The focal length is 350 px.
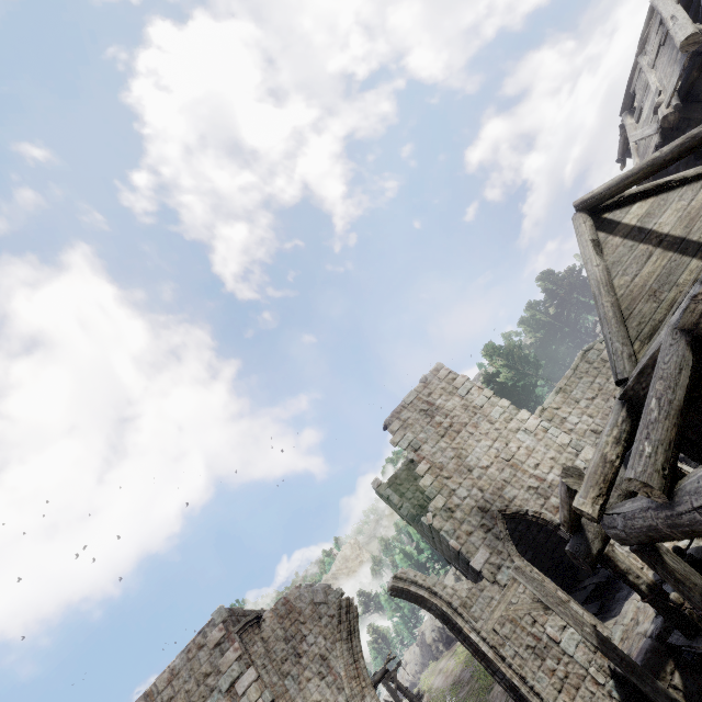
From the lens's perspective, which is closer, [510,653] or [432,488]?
[510,653]

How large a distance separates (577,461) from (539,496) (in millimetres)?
2002

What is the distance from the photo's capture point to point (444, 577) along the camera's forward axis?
4841 centimetres

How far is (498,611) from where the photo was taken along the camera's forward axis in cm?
728

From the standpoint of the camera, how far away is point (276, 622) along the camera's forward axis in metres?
12.1

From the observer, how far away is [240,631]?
1200cm

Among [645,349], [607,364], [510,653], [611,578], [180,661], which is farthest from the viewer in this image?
[607,364]

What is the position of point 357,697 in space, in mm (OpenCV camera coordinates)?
(179, 10245, 10391)

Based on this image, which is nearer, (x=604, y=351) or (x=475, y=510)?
(x=475, y=510)

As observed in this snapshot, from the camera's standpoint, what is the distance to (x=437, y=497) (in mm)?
13242

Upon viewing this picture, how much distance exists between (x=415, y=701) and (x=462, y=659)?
402 inches

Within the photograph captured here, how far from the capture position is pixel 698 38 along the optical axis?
1142cm

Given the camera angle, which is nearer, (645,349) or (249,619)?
(645,349)

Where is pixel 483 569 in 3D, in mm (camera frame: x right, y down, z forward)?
(4369, 7233, 11602)

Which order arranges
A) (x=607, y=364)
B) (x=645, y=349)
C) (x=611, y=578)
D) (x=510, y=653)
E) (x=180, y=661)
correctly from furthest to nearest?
(x=607, y=364)
(x=611, y=578)
(x=180, y=661)
(x=510, y=653)
(x=645, y=349)

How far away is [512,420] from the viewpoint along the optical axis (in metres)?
14.4

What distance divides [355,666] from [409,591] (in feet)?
8.80

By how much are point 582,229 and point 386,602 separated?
80.8 metres

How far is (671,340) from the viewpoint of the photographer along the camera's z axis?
4859mm

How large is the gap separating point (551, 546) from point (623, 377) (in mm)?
12986

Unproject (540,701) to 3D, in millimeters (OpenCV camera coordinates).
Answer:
(5113, 9470, 9484)

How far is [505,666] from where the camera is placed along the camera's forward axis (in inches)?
395

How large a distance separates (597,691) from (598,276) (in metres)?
11.0
